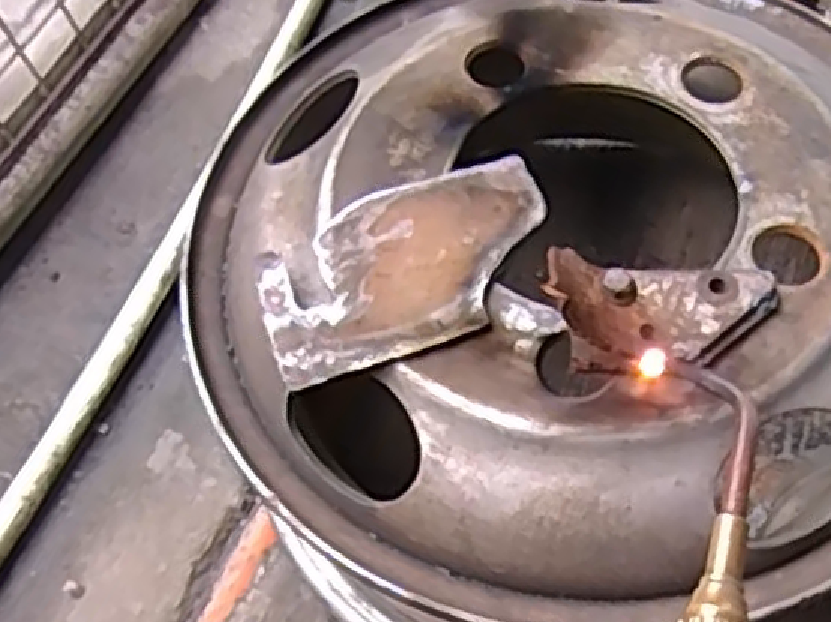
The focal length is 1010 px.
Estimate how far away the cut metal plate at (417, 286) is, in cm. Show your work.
Opposite edges: (259, 301), (545, 211)
Actual span ≈ 14.6 cm
Apparent span = √((545 − 259)² + (301 − 211)²) = 300 px
Distance from the camera = focal length × actual span / apparent span = 1010 × 14.6 / 300 = 49.2 cm
